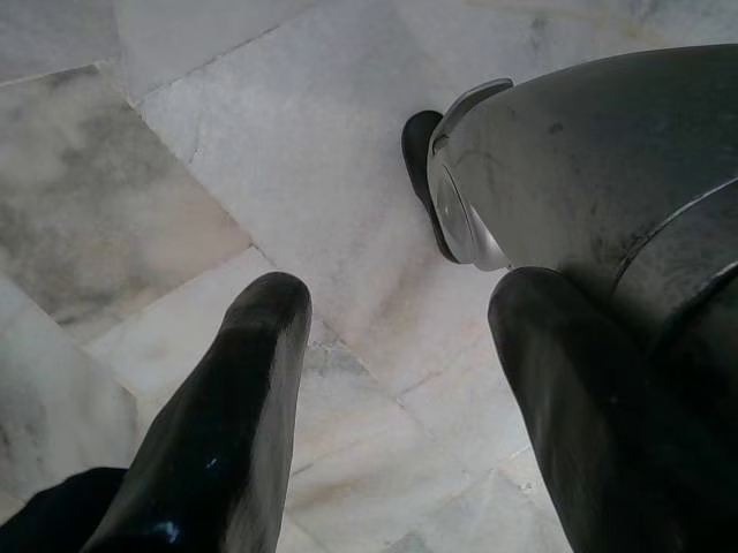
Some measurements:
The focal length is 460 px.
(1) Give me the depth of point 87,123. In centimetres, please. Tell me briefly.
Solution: Point 87,123 is at a depth of 57.6 centimetres.
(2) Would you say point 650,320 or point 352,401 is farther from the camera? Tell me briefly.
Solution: Seen from the camera, of point 650,320 and point 352,401 the further one is point 352,401.
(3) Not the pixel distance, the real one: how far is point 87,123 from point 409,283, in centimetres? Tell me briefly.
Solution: Point 87,123 and point 409,283 sit about 45.2 centimetres from each other.
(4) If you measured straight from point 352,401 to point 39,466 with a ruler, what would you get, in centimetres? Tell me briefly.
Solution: The Euclidean distance from point 352,401 to point 39,466 measures 55.6 centimetres.
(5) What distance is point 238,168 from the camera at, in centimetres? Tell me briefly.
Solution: Relative to the camera, point 238,168 sits at a depth of 58.1 centimetres.
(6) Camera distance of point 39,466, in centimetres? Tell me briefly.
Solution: In camera coordinates, point 39,466 has a depth of 77.7 centimetres.
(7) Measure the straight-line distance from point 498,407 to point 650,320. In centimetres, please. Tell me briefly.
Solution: The Euclidean distance from point 498,407 to point 650,320 measures 62.8 centimetres.
